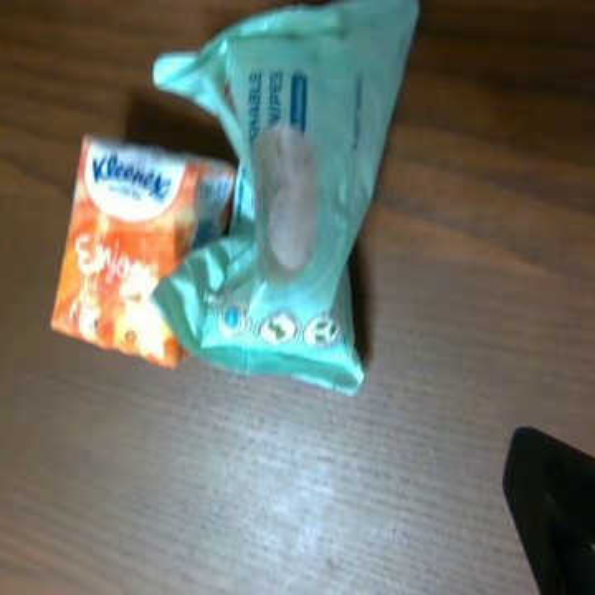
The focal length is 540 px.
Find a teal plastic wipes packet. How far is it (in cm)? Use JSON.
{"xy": [293, 76], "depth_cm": 15.5}
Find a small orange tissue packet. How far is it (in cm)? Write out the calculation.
Position in the image: (152, 195)
Edge pixels: (120, 349), (161, 150)
Span in the image = √((161 − 120)² + (349 − 150)²) = 203 px
Physical span ≈ 7.1 cm
Depth = focal length × physical span / span in the image = 540 × 7.1 / 203 = 18.9 cm
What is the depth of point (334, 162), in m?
0.155
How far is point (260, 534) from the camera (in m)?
0.219
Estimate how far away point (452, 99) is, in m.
0.174
